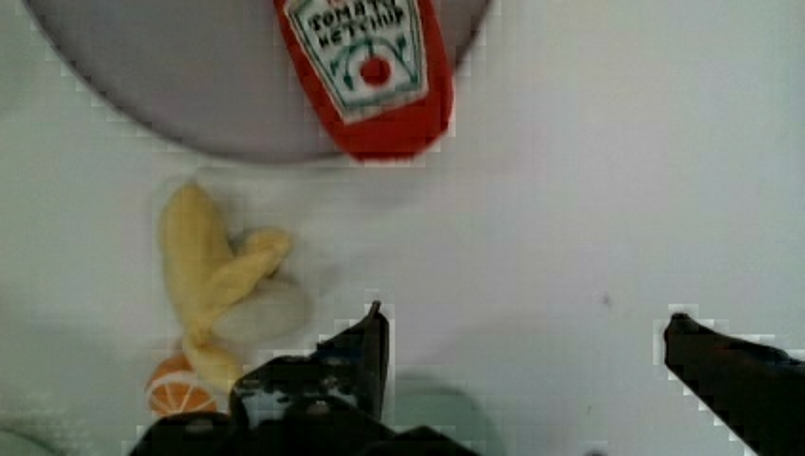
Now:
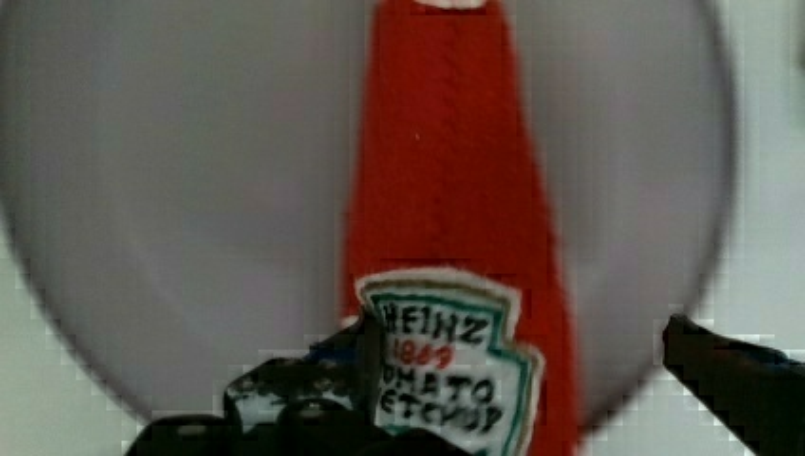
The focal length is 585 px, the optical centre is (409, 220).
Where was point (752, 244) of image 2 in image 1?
out of view
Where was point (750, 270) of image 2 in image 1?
out of view
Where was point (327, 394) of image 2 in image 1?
on the gripper
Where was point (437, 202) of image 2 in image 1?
out of view
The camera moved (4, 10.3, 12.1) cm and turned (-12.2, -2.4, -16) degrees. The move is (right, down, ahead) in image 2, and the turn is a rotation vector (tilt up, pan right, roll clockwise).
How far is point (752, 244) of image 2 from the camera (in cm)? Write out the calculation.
Match in image 1: out of view, so can't triangulate
Depth ~ 19.4 cm
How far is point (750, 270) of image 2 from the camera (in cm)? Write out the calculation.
Match in image 1: out of view, so can't triangulate
Depth ~ 19.4 cm
